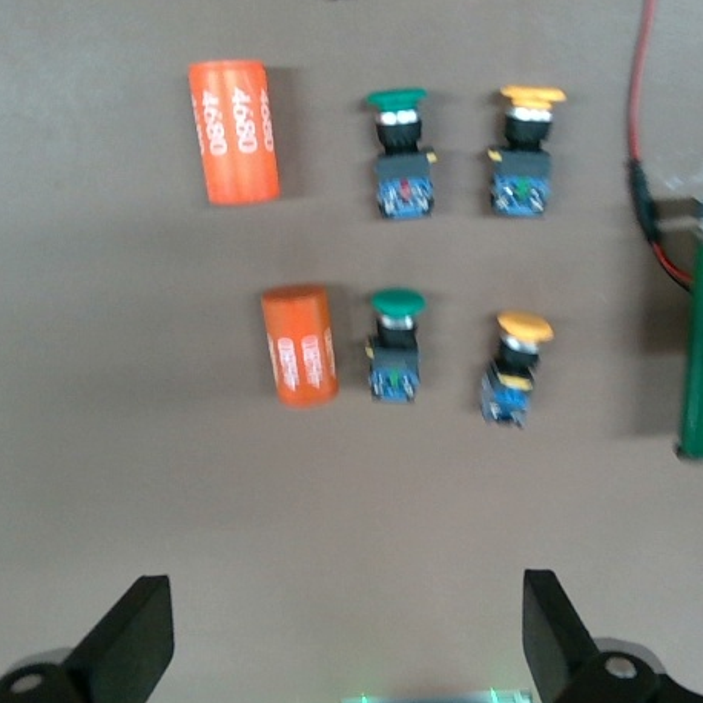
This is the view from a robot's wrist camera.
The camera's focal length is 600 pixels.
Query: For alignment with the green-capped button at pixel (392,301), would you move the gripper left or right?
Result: right
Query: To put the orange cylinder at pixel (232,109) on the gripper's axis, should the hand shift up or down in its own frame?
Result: up
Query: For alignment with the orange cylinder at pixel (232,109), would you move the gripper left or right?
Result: left
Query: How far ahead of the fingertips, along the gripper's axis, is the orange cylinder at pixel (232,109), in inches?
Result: 8.0
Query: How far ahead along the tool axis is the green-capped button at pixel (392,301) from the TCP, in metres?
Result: 0.259
